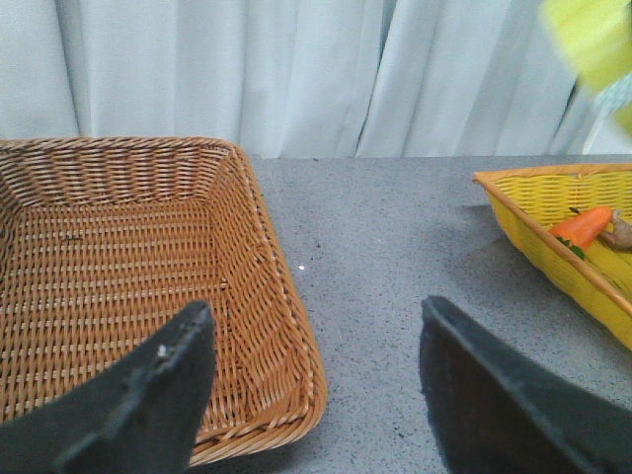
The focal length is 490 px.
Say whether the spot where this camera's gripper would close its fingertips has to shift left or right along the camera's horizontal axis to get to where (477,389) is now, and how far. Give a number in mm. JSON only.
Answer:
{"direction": "right", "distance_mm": 26}

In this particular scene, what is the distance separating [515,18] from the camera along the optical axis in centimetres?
62.3

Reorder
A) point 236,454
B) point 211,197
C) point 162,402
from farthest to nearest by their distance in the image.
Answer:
1. point 211,197
2. point 236,454
3. point 162,402

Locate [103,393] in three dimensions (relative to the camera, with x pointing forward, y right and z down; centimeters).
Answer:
(6.9, -3.0, 2.5)

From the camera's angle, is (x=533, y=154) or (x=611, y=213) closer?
(x=611, y=213)

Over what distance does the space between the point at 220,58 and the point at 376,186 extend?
0.787 feet

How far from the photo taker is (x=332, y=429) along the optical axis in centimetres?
33.1

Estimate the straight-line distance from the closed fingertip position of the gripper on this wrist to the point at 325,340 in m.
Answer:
0.29

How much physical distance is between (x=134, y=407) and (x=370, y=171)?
597mm

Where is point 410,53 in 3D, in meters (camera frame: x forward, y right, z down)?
(0.603, 0.115, -0.202)

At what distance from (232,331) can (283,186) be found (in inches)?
9.70

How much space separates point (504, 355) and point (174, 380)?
0.182 ft

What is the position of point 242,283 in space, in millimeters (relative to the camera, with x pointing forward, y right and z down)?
(384, -59, 53)

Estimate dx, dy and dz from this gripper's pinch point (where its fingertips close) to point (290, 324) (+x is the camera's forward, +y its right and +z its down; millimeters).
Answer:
(197, -16, 36)

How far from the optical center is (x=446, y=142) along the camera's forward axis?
0.71m

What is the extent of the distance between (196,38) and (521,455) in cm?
53.4

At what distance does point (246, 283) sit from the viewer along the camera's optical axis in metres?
0.38

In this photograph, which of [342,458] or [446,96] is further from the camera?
[446,96]

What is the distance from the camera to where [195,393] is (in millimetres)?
91

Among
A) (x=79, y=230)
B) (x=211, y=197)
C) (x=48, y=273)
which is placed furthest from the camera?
(x=211, y=197)

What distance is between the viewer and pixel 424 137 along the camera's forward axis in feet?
2.29

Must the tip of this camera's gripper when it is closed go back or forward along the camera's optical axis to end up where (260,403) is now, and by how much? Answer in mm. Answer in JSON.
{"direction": "forward", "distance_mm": 195}

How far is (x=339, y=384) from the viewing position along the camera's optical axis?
36.2 cm

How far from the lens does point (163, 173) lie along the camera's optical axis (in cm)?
48.7

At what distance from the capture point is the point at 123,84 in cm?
53.0

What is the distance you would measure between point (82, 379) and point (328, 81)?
407 millimetres

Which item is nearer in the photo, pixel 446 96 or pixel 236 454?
pixel 236 454
